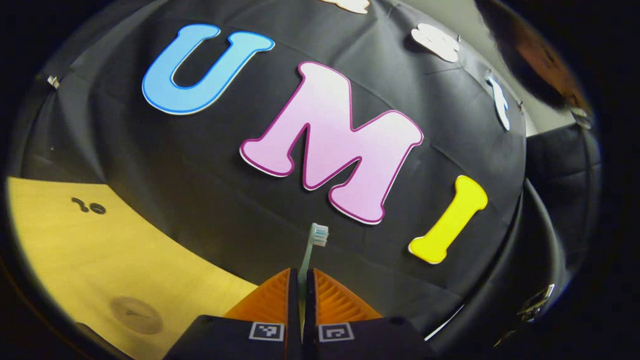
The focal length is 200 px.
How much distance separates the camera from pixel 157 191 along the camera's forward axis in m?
0.384

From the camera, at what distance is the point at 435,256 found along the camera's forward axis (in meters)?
0.500

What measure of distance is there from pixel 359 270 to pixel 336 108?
0.467m

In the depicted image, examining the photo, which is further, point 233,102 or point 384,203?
point 384,203

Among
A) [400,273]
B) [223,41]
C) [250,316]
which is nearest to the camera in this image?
[250,316]

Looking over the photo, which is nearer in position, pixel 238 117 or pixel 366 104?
pixel 238 117

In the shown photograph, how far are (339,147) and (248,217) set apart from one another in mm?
269

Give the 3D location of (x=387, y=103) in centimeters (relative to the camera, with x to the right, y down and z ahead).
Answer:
(17.0, -21.4, 44.3)

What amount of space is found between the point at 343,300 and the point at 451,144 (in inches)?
22.80

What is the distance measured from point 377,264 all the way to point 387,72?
59.0cm

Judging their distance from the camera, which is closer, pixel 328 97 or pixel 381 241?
pixel 328 97

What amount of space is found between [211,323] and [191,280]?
42.0 centimetres

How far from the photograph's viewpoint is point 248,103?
383mm

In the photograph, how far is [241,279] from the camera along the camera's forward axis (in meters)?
0.455

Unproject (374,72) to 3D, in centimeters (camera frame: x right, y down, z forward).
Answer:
(14.8, -31.7, 43.4)

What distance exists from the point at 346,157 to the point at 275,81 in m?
0.254

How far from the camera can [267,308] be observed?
0.240 feet

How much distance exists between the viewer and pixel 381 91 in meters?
0.439

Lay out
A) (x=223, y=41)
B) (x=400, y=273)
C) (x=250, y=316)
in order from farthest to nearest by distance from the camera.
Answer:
(x=400, y=273), (x=223, y=41), (x=250, y=316)

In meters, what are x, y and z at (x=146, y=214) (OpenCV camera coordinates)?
(-0.491, 0.111, 0.399)

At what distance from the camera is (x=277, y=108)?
0.396 m

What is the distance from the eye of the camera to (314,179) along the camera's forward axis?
16.67 inches

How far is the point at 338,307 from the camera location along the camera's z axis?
0.079 metres
